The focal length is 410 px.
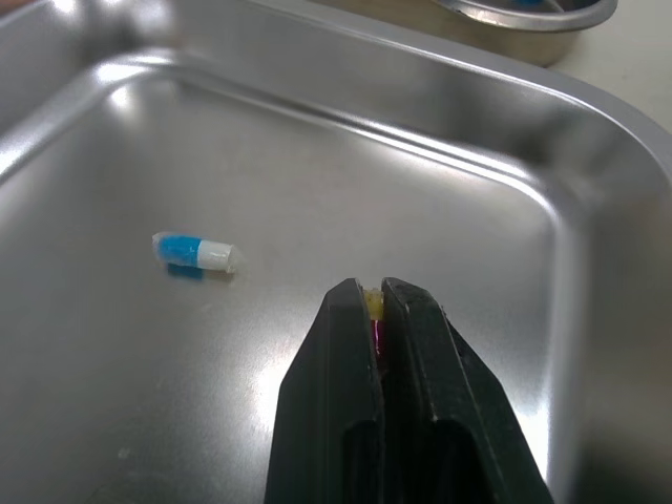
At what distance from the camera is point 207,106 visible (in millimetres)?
144

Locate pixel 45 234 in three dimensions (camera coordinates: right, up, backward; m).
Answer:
(-0.078, 0.005, -0.110)

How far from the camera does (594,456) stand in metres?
0.083

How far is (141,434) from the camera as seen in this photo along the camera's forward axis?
0.085 metres

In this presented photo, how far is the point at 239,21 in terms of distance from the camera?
143 millimetres

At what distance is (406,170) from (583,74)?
102mm

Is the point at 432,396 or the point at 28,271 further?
the point at 28,271

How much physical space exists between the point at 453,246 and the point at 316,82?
0.074 m

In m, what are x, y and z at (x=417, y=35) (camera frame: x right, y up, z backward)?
(0.026, 0.072, -0.135)

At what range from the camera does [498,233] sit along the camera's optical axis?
0.403 ft

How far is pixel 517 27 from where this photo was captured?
0.149 metres

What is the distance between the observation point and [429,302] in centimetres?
8.4

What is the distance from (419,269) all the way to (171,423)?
7.1 centimetres

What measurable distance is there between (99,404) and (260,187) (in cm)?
7.1

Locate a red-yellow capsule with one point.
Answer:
[374, 311]

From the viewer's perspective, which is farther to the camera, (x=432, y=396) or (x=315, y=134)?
(x=315, y=134)

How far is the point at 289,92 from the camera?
14.5cm

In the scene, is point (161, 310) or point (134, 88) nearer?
point (161, 310)
